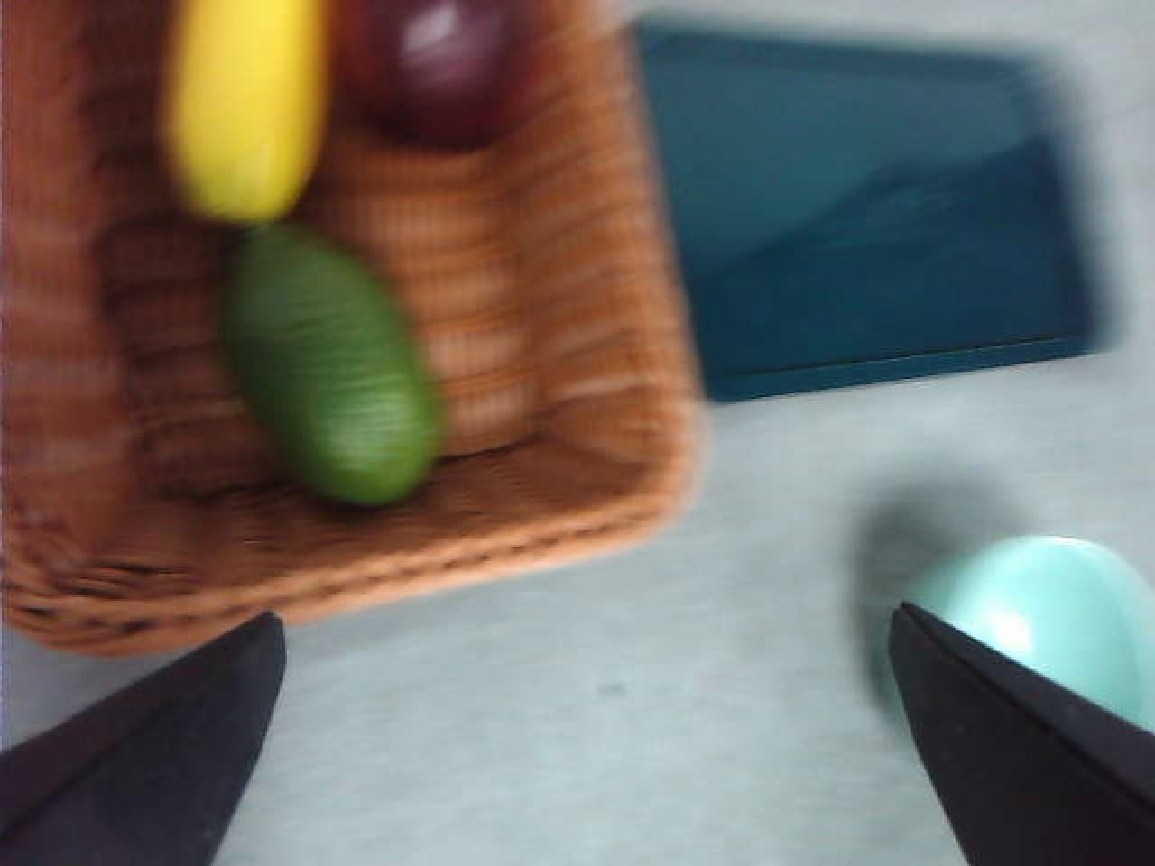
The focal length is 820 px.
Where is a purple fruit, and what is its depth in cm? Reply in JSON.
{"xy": [444, 64], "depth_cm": 24.3}
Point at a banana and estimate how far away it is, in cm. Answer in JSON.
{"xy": [244, 101], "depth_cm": 24.1}
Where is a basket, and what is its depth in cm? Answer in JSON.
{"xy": [596, 462], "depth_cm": 28.0}
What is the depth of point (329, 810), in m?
0.273
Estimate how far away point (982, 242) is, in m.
0.400
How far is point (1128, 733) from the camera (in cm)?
8.3
